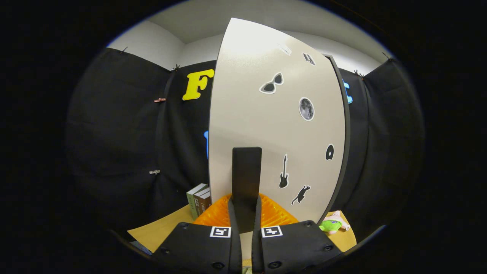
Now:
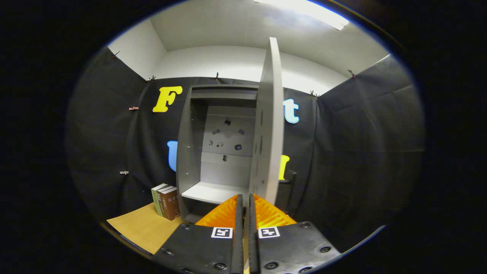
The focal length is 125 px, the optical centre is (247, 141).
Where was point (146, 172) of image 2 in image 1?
[180, 169]
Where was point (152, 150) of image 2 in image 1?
[188, 144]
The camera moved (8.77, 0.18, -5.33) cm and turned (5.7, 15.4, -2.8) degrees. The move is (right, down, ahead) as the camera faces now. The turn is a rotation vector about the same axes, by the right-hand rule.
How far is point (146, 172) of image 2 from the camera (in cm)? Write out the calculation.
Match in image 1: (180, 169)
Lens distortion: too large to triangulate
Depth by eye: about 79.1 cm
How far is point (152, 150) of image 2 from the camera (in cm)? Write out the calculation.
Match in image 1: (188, 144)
Lens distortion: too large to triangulate
Depth by eye: about 82.3 cm
